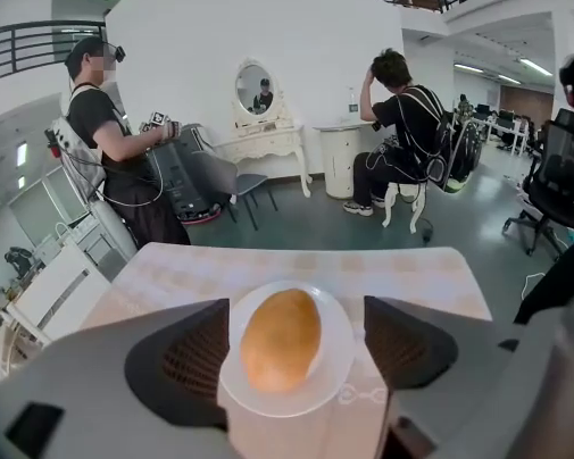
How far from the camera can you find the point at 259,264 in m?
0.274

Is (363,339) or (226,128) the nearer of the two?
(363,339)

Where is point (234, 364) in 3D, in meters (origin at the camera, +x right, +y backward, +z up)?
(-0.058, -0.159, -0.146)

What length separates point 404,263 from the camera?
20.8 centimetres

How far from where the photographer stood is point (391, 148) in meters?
0.991

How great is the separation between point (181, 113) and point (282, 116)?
144.1 centimetres

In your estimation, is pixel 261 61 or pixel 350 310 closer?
pixel 350 310

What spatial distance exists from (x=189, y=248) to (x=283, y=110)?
197.8cm

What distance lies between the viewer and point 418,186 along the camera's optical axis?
896mm

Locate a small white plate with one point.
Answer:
[280,405]

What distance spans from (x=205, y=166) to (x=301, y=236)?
0.972m

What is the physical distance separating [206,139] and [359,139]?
5.975 ft

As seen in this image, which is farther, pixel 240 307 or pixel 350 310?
pixel 240 307

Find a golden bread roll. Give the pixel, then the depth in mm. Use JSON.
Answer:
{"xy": [280, 339], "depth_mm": 118}

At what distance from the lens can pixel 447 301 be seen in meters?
0.149

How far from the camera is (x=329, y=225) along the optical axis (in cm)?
147.9

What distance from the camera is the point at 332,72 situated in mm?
1394

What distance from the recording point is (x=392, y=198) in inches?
44.07

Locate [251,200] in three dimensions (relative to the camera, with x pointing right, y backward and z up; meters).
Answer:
(-0.447, -2.130, 0.362)
